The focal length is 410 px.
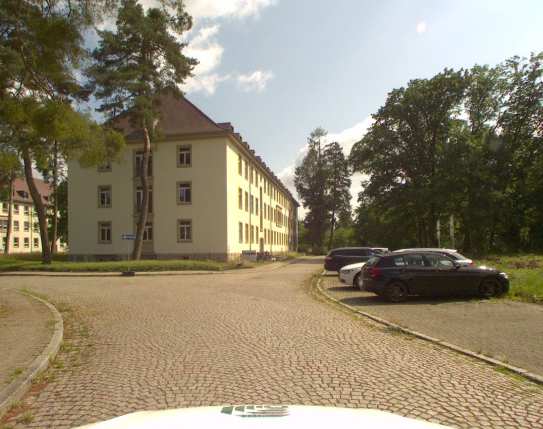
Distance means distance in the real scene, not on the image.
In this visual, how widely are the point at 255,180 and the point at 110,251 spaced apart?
64.7 ft

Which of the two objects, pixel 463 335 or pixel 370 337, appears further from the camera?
pixel 463 335

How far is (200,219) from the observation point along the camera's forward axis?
126ft

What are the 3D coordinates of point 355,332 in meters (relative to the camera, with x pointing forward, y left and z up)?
(7.49, -1.50, -2.13)

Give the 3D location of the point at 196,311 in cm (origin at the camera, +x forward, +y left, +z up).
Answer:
(976, 185, -233)

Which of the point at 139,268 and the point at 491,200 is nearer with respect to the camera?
the point at 139,268

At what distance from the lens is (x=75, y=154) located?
12612mm

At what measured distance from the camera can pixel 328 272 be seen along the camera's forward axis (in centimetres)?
2515

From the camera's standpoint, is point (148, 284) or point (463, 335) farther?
point (148, 284)

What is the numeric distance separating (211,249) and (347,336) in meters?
31.9

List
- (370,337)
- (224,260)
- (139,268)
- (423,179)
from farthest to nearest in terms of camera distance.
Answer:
(423,179) → (224,260) → (139,268) → (370,337)

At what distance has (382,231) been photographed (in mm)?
56825

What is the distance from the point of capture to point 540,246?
183 ft

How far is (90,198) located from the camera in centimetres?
4041

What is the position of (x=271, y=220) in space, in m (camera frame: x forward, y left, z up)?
(62.66, 0.25, -1.00)

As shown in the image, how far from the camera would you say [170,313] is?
949cm

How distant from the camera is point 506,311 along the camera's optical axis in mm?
9907

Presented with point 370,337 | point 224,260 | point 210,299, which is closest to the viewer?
point 370,337

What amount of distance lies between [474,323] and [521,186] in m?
53.6

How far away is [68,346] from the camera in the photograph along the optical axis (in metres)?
6.45

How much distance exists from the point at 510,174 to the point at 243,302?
160 ft

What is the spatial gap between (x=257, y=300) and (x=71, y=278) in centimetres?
1375

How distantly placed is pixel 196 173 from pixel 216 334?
3302 cm
